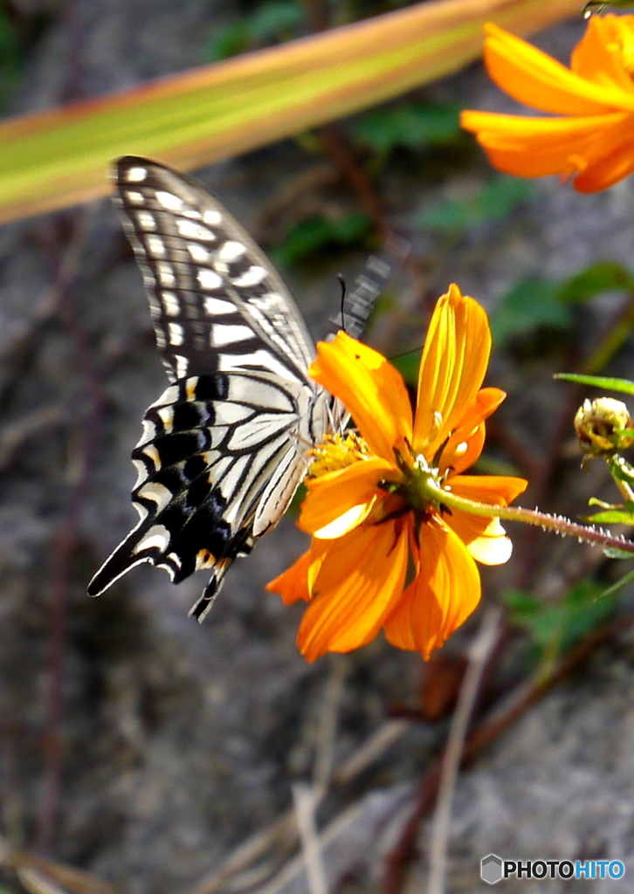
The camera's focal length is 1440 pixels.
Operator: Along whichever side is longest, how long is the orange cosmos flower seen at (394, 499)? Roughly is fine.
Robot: 5 cm
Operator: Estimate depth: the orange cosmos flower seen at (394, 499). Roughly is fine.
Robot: 21 cm
